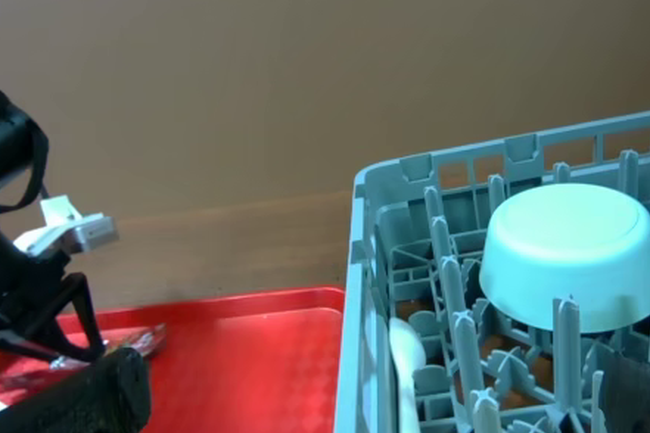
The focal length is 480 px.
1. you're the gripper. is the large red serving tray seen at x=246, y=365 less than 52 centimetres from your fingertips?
Yes
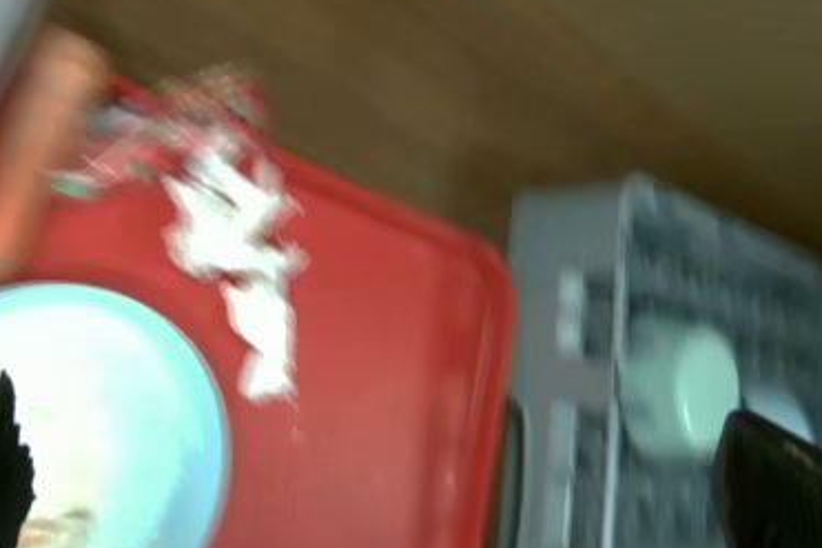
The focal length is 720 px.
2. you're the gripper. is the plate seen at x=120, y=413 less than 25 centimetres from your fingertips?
No
